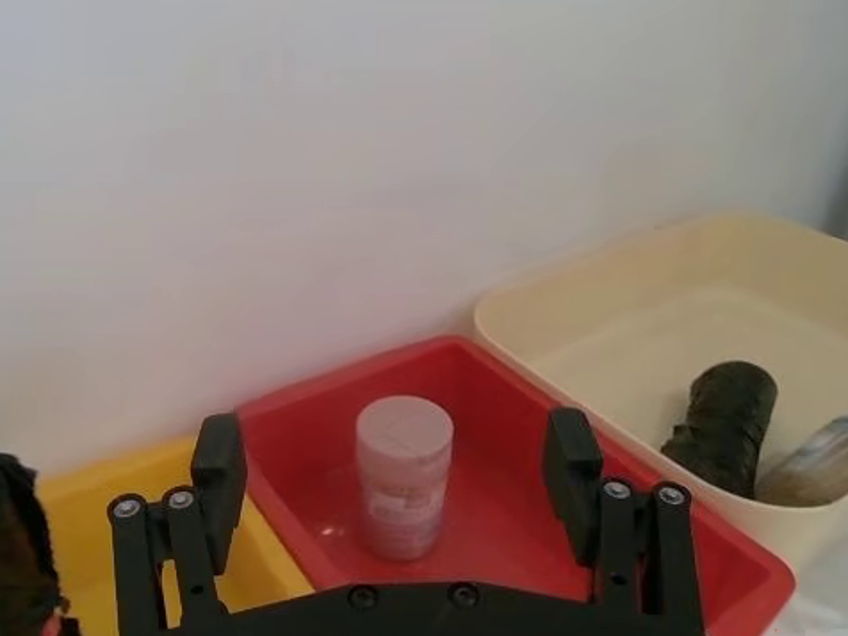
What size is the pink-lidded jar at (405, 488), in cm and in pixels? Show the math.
True size ≈ 9.1 cm
Edges: (405, 396), (405, 560)
Apparent size = 560 − 396 = 164 px
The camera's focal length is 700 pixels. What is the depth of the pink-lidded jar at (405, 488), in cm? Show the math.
Depth = focal length × true size / apparent size = 700 × 9.1 / 164 = 38.8 cm
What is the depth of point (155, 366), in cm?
35.9
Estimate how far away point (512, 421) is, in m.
0.426
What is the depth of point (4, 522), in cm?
20.5
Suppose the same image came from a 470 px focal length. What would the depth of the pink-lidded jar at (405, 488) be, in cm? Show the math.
Depth = focal length × true size / apparent size = 470 × 9.1 / 164 = 26.1 cm
